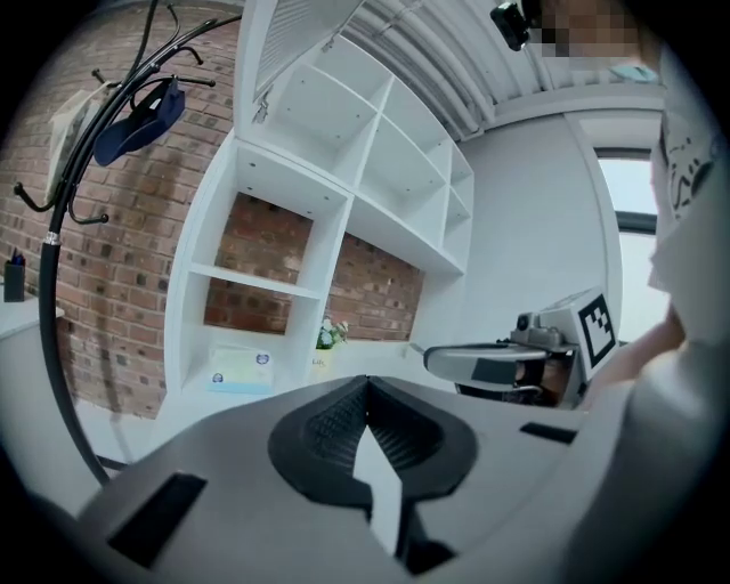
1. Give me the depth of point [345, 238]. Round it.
Depth: 72 cm.
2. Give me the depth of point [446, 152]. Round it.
Depth: 66 cm.
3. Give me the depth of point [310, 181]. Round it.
Depth: 33 cm.
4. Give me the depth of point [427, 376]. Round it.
Depth: 69 cm.
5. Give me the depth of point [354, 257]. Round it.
Depth: 76 cm.
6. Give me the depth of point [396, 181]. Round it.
Depth: 72 cm.
